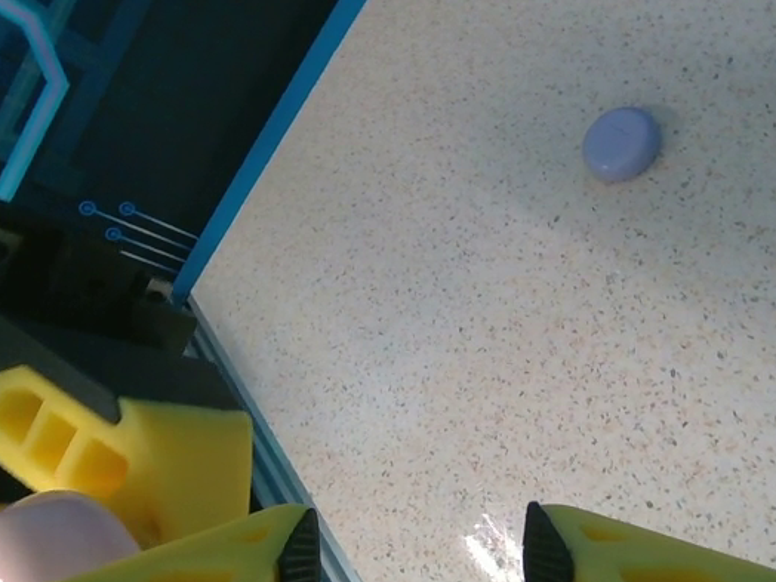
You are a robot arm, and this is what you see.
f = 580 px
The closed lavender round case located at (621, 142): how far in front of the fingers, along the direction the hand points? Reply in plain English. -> The remaining forward travel before the fingers are even with the closed lavender round case located at (621, 142) is 314 millimetres.
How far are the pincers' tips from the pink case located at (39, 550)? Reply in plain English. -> Measured at the fingertips, my distance to the pink case located at (39, 550) is 58 millimetres.
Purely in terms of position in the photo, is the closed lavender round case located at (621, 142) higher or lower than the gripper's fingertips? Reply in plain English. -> In the photo, the closed lavender round case located at (621, 142) appears higher than the gripper's fingertips.
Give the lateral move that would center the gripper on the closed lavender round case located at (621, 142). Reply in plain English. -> To be in line with the closed lavender round case located at (621, 142), the fingertips should slide 131 millimetres right.
